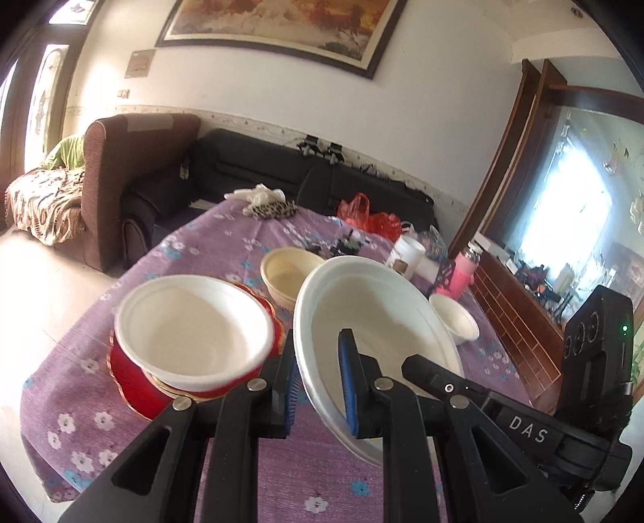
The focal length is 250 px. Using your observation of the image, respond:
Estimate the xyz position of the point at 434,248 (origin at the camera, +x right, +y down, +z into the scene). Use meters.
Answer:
(0.695, -0.143, 1.391)

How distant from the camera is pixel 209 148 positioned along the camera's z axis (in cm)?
144.3

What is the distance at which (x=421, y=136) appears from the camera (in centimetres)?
159.4

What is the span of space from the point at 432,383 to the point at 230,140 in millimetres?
1809

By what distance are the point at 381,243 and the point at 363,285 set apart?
2.242 ft

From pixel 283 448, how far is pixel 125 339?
0.19 m

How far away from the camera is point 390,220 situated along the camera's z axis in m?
1.38

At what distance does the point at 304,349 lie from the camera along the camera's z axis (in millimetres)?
93

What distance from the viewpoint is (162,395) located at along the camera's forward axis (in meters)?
0.18

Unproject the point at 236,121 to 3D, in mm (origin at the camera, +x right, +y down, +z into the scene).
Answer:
(-641, -1151, 1565)

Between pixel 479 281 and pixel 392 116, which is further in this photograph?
pixel 392 116

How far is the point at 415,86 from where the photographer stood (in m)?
1.38

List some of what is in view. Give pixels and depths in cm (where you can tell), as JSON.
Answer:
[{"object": "smaller white foam bowl", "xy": [193, 326]}, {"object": "large white foam bowl", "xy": [378, 334], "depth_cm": 16.7}]

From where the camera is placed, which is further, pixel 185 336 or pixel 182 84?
pixel 182 84

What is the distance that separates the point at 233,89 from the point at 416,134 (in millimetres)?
1453

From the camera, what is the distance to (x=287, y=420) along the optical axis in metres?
0.07

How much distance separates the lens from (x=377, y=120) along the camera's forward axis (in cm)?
155.5

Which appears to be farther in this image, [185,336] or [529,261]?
[529,261]
